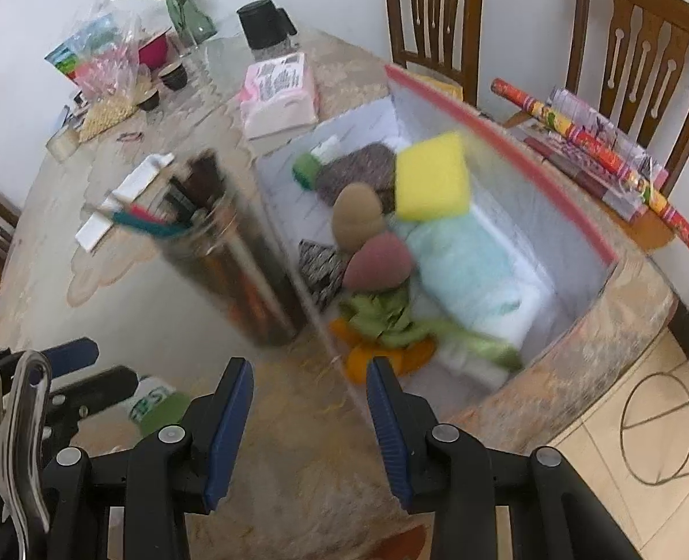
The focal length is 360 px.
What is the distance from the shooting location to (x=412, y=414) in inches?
3.54

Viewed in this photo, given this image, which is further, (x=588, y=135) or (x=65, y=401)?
(x=588, y=135)

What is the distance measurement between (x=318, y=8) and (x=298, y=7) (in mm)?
78

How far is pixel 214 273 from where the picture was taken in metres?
0.19

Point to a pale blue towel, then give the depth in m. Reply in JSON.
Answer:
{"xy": [473, 269], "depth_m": 0.221}

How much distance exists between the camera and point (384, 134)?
36.5cm

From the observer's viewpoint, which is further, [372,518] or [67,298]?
[67,298]

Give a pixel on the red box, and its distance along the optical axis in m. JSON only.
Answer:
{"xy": [571, 206], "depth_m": 0.171}

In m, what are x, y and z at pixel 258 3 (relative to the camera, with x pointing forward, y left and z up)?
(0.587, 0.172, 0.607)

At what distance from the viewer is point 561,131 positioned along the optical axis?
68.7cm

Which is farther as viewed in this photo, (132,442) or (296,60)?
(296,60)

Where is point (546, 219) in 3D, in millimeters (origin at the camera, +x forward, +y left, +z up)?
(203, -133, 39)

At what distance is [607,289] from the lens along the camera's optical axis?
233 millimetres

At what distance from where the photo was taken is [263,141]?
1.412 ft

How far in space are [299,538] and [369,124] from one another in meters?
0.38

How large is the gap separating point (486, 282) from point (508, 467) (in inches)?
6.07

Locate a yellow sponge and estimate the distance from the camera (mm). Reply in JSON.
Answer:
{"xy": [432, 177], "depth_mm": 253}

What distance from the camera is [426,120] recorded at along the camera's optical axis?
0.30 meters

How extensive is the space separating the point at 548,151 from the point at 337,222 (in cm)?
66.9

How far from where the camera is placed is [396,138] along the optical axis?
0.37m
